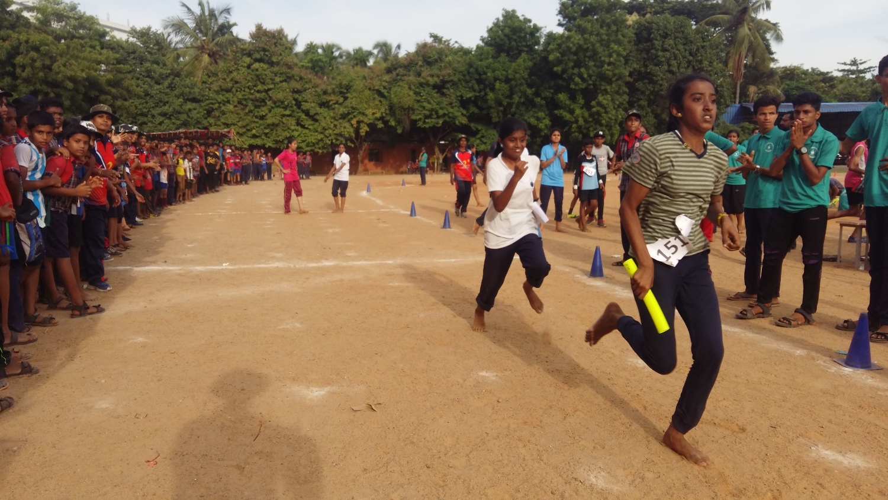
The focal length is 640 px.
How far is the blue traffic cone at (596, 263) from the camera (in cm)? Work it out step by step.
Endpoints: (596, 246), (601, 277)
Real size ≈ 40.8 cm
Size in the image = √((601 − 596)² + (277 − 246)²) = 31 px
Distance = focal length × real size / size in the image = 640 × 40.8 / 31 = 842.3 cm
